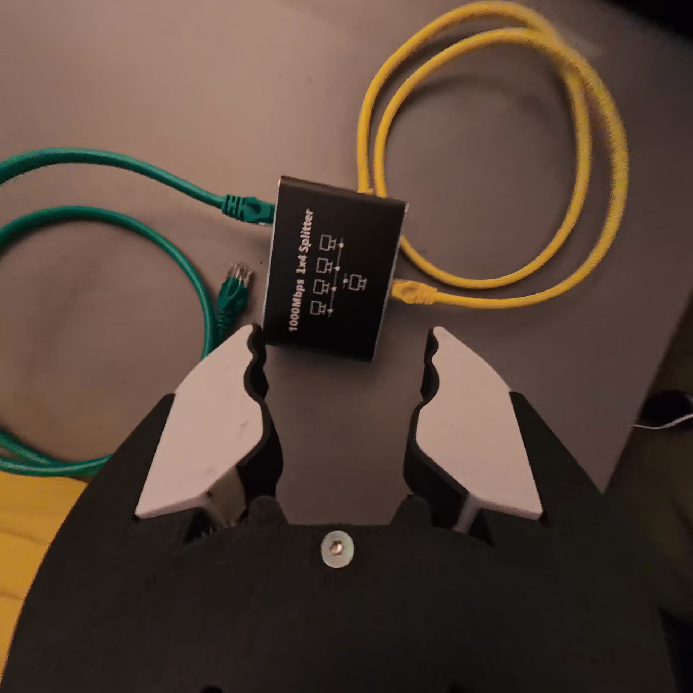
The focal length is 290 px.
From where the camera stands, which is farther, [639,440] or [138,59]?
[639,440]

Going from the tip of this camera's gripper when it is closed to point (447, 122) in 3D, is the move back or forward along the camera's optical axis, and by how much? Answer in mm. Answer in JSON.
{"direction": "forward", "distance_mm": 38}

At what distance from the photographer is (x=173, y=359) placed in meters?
0.179

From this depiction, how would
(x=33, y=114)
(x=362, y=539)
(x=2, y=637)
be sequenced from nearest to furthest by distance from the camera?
(x=362, y=539), (x=2, y=637), (x=33, y=114)

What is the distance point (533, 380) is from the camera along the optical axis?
0.639 feet

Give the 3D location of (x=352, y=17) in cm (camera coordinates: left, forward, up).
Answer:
(-0.4, 17.4, 19.7)

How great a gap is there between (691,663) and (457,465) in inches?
18.88

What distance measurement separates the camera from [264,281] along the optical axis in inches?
7.07

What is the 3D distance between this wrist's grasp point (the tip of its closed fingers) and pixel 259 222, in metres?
0.072

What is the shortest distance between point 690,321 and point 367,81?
1.040 feet

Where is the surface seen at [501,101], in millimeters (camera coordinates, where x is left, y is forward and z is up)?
(-98, 183, 154)

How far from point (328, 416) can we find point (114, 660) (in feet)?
0.491

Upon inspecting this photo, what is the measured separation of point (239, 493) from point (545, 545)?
0.206ft

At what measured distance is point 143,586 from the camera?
4.6cm

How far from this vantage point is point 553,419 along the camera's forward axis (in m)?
0.197

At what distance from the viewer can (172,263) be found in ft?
0.575

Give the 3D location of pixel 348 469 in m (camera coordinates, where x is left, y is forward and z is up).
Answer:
(-0.001, 0.190, -0.081)

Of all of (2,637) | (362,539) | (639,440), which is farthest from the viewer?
(639,440)

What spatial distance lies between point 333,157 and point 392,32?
0.271ft

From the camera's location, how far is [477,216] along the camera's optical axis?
0.611ft

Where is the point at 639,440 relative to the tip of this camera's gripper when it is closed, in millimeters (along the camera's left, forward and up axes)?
(-252, 105, -89)

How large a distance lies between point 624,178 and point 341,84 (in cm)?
18.0

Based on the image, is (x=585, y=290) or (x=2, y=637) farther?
(x=585, y=290)

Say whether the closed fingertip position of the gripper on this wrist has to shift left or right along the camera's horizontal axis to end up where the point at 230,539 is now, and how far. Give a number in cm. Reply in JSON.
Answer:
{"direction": "left", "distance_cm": 2.0}

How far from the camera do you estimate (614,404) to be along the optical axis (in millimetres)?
199

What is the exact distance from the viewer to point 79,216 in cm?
17.0

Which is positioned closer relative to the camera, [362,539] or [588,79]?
[362,539]
